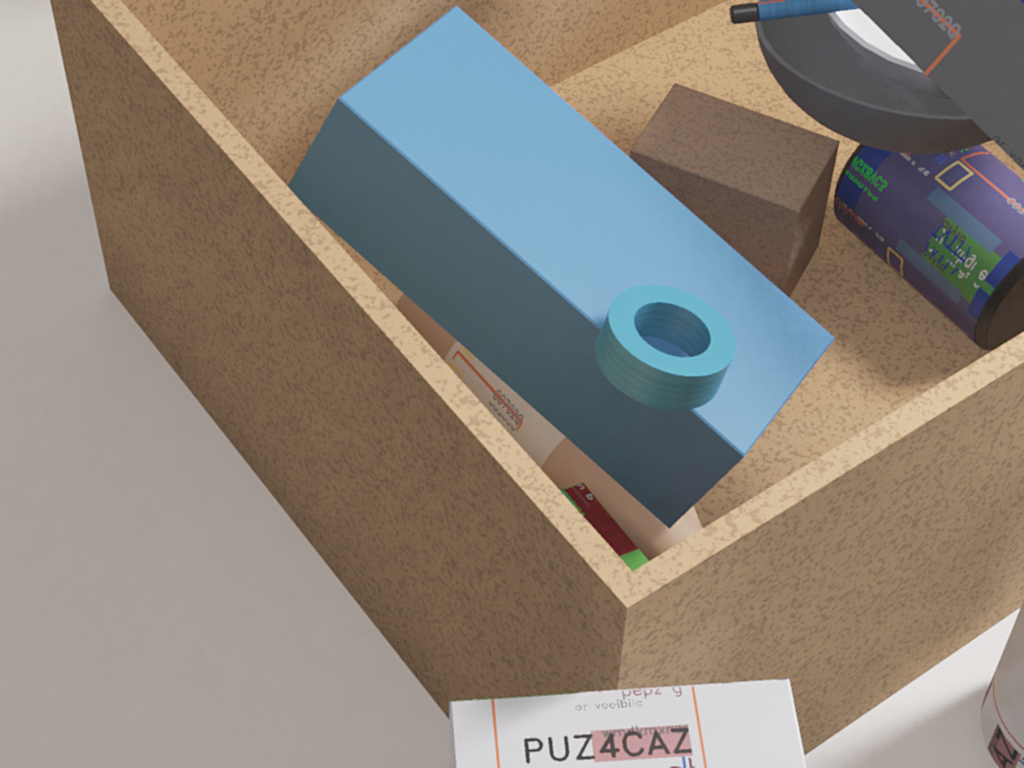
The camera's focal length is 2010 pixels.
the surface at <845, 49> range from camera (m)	1.01
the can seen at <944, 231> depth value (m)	0.95
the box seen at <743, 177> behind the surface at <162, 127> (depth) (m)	0.14
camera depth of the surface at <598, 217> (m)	0.85
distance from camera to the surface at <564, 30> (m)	1.08
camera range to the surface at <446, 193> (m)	0.82
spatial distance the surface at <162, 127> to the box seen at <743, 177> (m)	0.29
